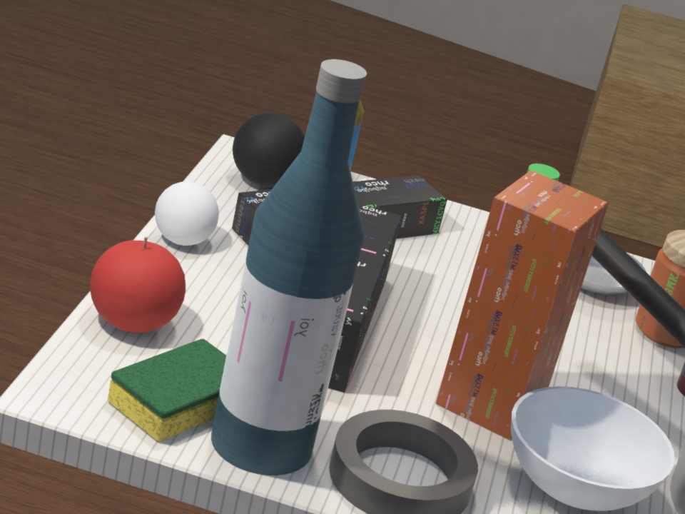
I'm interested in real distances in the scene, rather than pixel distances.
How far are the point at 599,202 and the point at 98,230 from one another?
199.5 cm

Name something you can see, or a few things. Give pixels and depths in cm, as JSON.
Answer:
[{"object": "bowl", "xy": [589, 447], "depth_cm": 116.7}, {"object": "sponge", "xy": [170, 389], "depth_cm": 109.1}]

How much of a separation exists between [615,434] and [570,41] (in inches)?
126.77

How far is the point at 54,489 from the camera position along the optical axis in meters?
2.290

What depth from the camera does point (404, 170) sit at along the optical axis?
355.8cm

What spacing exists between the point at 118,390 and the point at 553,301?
0.328 metres

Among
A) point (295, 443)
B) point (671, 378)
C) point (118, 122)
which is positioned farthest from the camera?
point (118, 122)

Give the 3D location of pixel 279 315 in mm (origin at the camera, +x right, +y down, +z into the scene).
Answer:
(-43, 40, 1007)

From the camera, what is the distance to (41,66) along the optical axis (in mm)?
3650

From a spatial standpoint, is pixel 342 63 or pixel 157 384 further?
pixel 157 384

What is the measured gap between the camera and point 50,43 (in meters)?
3.784

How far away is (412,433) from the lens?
1.125m

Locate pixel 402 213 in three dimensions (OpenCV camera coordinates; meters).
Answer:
(0.056, -0.042, 1.415)

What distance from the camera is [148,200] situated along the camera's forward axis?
3162 millimetres

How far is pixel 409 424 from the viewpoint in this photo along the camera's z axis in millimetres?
1121

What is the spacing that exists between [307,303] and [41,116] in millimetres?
2525

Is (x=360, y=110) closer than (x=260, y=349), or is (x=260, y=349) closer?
(x=260, y=349)

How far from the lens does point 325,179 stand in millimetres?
977
